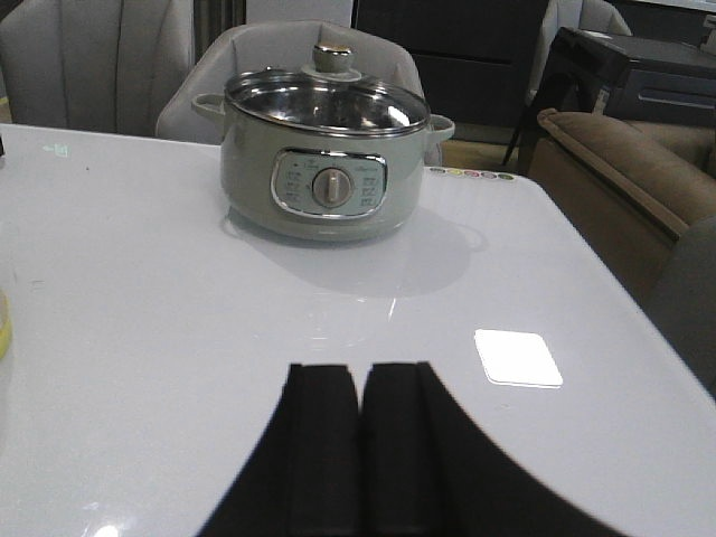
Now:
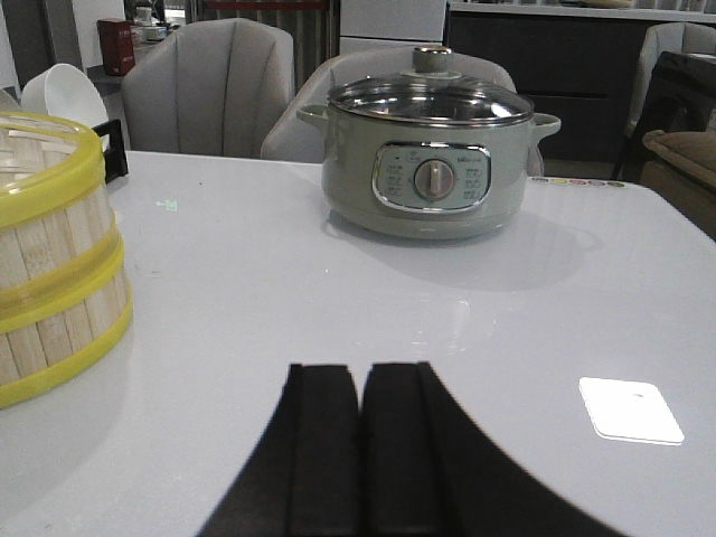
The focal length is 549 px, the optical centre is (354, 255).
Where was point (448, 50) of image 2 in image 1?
[348, 51]
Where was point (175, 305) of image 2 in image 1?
[58, 323]
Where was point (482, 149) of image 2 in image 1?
[379, 158]
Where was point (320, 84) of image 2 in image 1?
[221, 55]
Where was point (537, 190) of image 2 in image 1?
[434, 182]
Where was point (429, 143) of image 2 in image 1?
[327, 152]
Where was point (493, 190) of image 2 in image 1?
[389, 197]
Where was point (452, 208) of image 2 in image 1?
[349, 215]
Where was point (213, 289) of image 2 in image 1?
[100, 302]
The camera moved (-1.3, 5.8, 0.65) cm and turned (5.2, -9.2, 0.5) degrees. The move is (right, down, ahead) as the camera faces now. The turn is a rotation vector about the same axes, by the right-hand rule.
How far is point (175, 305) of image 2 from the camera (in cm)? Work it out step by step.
Same point in image 1: (58, 323)
Lens distortion: small
Without the rotation = (58, 323) rotated by (-5.2, 9.2, -0.5) degrees = (161, 370)
Disparity in y = 370 - 305 = 65 px
Pixels from centre = 370 - 255 = 115 px
Depth = (focal length × move down - pixels from centre × move ahead) / disparity = (549 × 5.8 - 115 × 0.65) / 65 = (3184.2 - 74.75) / 65 = 3109.45 / 65 = 47.8 cm
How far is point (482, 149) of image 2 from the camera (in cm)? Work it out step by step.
Same point in image 1: (379, 158)
Lens distortion: small
Without the rotation = (379, 158) rotated by (-5.2, 9.2, -0.5) degrees = (467, 207)
Disparity in y = 207 - 149 = 58 px
Pixels from centre = 207 - 255 = -48 px
Depth = (focal length × move down - pixels from centre × move ahead) / disparity = (549 × 5.8 - (-48) × 0.65) / 58 = (3184.2 - (-31.2)) / 58 = 3215.4 / 58 = 55.4 cm
